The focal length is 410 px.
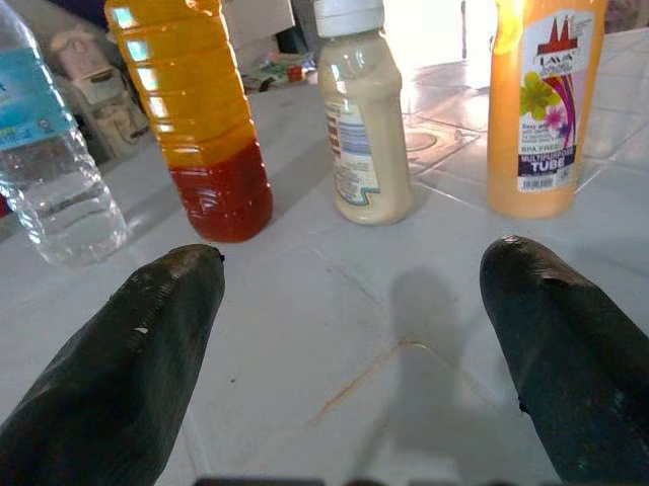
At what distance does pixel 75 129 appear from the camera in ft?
1.021

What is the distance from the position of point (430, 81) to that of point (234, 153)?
0.426 metres

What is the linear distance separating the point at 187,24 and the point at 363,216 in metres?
0.157

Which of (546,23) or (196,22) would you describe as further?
(196,22)

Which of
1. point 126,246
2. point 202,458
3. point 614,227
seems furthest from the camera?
point 126,246

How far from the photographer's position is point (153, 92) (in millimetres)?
249

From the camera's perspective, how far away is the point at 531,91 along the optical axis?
213mm

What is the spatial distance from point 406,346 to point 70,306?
232mm

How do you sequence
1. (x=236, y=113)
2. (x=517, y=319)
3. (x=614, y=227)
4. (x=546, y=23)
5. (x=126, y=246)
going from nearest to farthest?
(x=517, y=319), (x=546, y=23), (x=614, y=227), (x=236, y=113), (x=126, y=246)

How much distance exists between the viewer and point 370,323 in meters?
0.205

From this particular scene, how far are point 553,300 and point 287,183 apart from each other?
318 millimetres

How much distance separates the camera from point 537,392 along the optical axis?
76 mm

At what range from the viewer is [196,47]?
0.246m

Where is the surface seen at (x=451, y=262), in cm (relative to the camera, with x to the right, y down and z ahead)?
(6.9, 1.2, 23.5)

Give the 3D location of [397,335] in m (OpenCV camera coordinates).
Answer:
(0.032, 0.045, 0.196)

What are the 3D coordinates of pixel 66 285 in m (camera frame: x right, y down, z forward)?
(-0.196, 0.032, 0.302)

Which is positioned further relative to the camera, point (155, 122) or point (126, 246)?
point (126, 246)

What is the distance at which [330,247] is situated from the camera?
26.9cm

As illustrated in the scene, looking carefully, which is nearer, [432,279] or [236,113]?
[432,279]

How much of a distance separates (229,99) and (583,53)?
8.07 inches

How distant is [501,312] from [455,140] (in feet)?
1.092

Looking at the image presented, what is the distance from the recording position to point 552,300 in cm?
7.1

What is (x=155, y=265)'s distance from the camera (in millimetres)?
80
